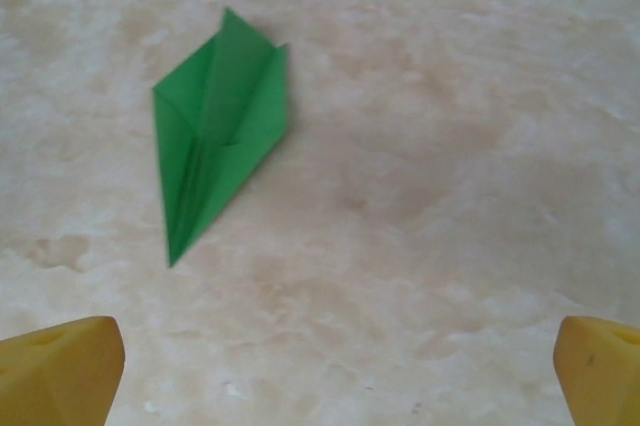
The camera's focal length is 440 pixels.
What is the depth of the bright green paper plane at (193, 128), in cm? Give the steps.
True size ≈ 9.6 cm
Edge pixels: (153, 95), (249, 173)
Apparent size = √((249 - 153)² + (173 - 95)²) = 124 px
Distance = focal length × true size / apparent size = 440 × 9.6 / 124 = 34.1 cm
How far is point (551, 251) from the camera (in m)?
0.32
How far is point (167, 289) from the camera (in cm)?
30.8
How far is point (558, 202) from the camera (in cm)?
34.0
